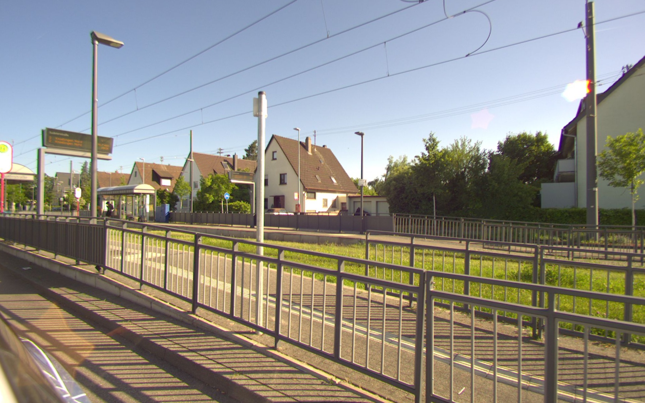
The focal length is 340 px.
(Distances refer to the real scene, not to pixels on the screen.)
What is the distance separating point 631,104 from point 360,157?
18.7 m

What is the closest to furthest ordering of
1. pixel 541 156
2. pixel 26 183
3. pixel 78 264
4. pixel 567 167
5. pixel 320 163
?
pixel 78 264
pixel 26 183
pixel 567 167
pixel 541 156
pixel 320 163

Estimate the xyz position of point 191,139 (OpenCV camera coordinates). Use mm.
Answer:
(-15672, -7379, 41698)

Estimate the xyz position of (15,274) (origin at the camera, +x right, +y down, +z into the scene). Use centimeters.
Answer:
(-650, 155, 721)

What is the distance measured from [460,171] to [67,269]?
23035mm

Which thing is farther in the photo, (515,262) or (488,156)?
(488,156)

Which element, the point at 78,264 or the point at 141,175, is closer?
the point at 78,264

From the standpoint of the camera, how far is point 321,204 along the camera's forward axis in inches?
1568

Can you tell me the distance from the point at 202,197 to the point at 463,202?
28425 millimetres

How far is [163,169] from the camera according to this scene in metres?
66.4

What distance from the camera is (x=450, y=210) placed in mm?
23771

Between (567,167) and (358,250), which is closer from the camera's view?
(358,250)

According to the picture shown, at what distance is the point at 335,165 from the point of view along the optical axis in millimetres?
47273

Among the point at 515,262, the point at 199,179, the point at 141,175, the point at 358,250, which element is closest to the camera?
the point at 515,262

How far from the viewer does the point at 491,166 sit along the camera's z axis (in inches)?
940

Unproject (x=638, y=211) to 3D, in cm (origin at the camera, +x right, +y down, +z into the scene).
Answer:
(1612, 54, 1682)

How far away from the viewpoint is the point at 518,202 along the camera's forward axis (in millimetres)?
20327

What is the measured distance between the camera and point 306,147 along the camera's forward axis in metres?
43.6

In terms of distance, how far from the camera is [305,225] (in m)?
17.8

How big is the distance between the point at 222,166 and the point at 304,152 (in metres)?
17.6

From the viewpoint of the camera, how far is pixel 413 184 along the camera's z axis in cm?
2377

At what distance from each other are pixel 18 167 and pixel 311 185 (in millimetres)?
26501

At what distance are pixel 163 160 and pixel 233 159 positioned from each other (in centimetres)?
2128
